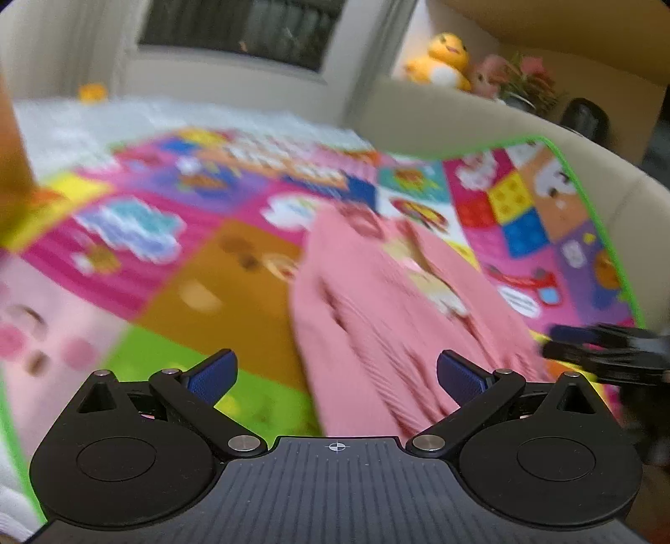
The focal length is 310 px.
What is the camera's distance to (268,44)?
1749 mm

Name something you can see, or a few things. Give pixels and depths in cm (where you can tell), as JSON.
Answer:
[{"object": "colourful play mat", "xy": [218, 276], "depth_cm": 27.3}, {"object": "beige cushioned wall", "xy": [461, 121], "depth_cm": 75.9}, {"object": "pink ribbed garment", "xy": [402, 310]}]

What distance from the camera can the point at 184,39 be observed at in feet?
4.993

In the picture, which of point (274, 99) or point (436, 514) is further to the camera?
point (274, 99)

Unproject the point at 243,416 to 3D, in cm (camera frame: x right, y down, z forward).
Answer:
(-5.8, 8.9, 17.8)

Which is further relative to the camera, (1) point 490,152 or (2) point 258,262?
(1) point 490,152

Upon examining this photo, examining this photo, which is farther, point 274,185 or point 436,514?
point 274,185

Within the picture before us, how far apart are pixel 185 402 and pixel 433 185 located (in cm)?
79.7

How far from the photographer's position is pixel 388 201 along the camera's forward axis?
62.7cm

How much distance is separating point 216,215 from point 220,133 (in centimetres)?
49.4

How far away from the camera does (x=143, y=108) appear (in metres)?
0.855

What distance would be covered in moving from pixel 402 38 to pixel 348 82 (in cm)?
81.9

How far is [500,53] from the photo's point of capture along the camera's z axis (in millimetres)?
1188

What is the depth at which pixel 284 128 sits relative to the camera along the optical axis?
98.6cm

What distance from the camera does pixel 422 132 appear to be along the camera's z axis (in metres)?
0.918

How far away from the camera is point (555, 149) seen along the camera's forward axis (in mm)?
481

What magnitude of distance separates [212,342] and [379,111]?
1272 mm

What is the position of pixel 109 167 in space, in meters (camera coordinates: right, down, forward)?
(-0.385, -0.185, 0.406)
